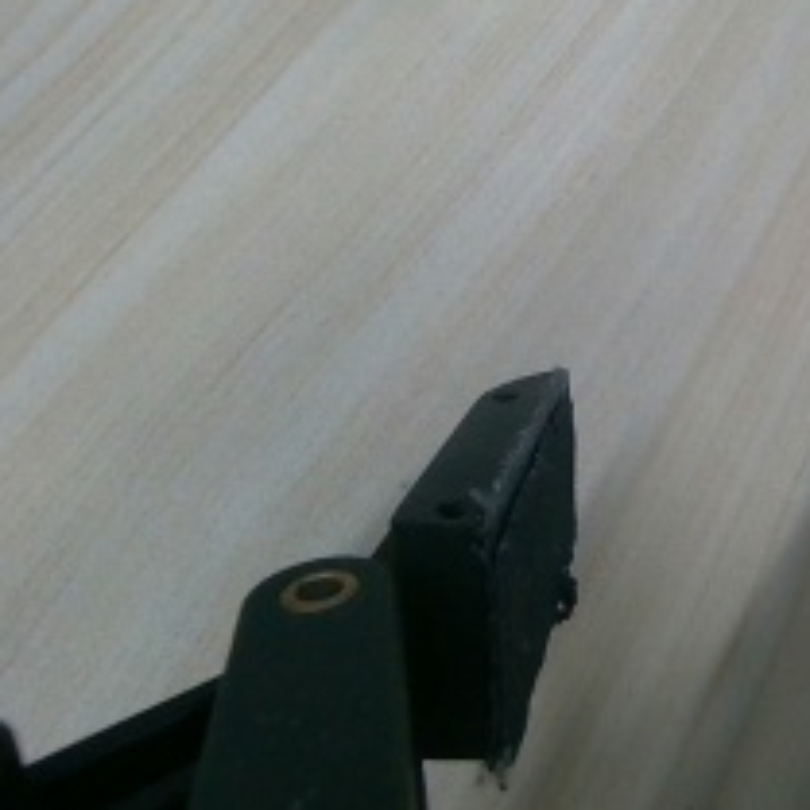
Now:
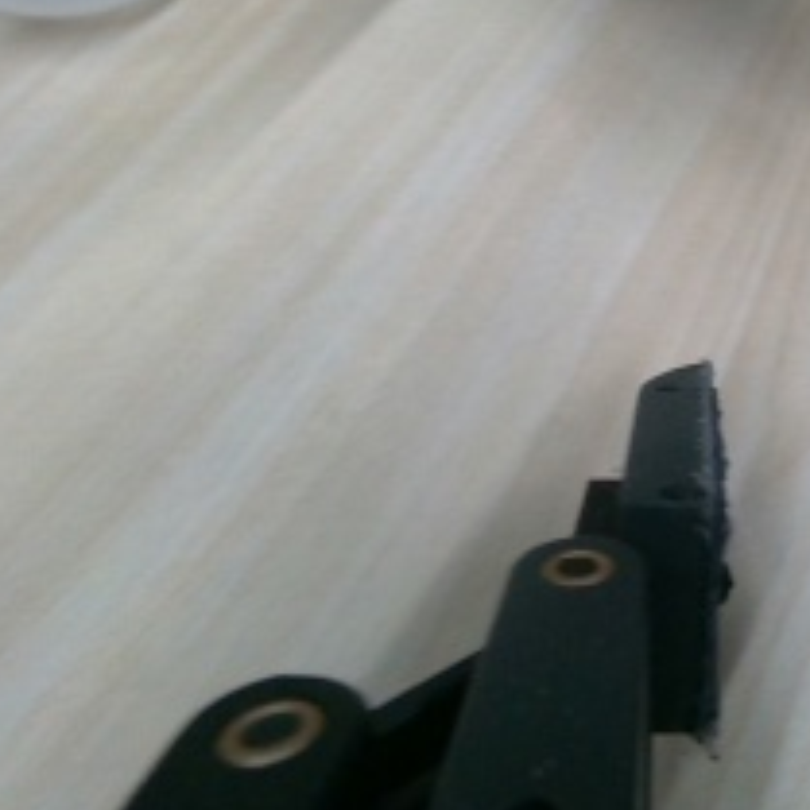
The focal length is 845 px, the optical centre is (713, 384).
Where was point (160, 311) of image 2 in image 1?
[432, 87]
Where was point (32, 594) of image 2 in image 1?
[344, 315]
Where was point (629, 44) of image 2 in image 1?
out of view
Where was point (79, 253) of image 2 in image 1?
[359, 35]
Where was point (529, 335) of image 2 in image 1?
[760, 122]
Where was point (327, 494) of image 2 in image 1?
[589, 247]
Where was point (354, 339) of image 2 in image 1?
[603, 118]
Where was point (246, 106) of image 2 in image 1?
out of view
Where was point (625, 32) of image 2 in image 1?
out of view
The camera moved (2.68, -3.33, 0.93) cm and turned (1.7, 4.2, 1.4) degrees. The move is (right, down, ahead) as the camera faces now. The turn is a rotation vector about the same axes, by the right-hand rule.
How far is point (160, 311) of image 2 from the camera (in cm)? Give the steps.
Same point in image 1: (432, 87)
Lens distortion: small
With the camera's turn undone = (432, 87) rotated by (-1.7, -4.2, -1.4) degrees = (357, 115)
Parallax in x = 357 - 160 = 197 px
Pixels from centre = 357 - 713 = -356 px
Depth = (focal length * move right - pixels from centre * move ahead) / parallax = (845 * 2.68 - (-356) * 0.93) / 197 = (2264.6 - (-331.08)) / 197 = 2595.68 / 197 = 13.2 cm
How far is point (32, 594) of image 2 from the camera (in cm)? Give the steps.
Same point in image 1: (344, 315)
Lens distortion: too large to triangulate
Depth ~ 11.1 cm
